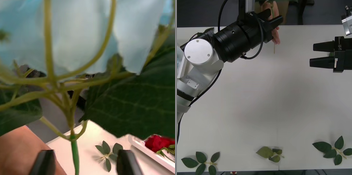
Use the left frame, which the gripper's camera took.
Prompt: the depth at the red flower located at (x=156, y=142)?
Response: approx. 572 mm

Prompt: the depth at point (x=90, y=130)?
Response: approx. 641 mm

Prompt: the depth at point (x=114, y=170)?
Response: approx. 486 mm

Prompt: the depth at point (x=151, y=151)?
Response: approx. 561 mm

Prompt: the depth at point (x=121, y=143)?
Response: approx. 620 mm

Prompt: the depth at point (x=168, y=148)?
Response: approx. 625 mm

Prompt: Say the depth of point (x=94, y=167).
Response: approx. 477 mm

